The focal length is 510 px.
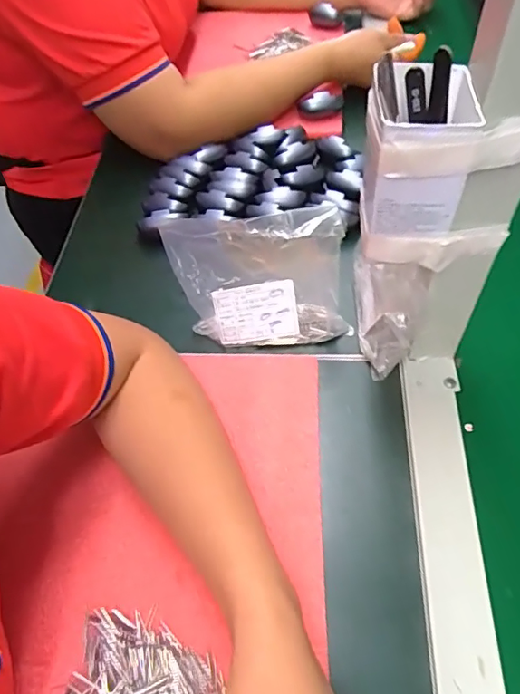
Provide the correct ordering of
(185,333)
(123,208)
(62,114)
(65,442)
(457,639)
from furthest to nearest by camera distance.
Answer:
1. (62,114)
2. (123,208)
3. (185,333)
4. (65,442)
5. (457,639)

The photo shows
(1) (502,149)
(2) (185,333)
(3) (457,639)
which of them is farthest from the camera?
(2) (185,333)

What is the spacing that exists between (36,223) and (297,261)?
770 mm

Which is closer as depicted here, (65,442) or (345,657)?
(65,442)

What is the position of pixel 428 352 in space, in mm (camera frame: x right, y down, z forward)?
(143, 5, 431)

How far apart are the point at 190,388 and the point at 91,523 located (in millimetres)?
129

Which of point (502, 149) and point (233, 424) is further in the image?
point (233, 424)

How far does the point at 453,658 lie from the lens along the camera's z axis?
315 mm

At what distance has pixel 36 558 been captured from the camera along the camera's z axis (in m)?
0.366

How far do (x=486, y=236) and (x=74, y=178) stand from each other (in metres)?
0.585

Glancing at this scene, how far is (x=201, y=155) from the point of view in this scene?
57.6 centimetres

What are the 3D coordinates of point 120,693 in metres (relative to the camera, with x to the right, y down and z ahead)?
(-0.085, 0.212, 0.310)

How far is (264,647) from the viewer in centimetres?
27.3

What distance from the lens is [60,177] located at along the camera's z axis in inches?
28.10

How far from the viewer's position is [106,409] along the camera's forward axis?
359 mm

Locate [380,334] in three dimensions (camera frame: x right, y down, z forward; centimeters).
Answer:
(10.0, -1.0, 42.0)

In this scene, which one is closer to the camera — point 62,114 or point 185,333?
point 185,333

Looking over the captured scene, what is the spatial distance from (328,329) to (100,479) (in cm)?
22.7

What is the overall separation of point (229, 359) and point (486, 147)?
0.263 m

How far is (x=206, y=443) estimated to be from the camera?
343mm

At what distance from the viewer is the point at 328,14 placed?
739 mm

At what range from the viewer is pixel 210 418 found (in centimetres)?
35.0

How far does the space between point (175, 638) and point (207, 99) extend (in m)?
0.539
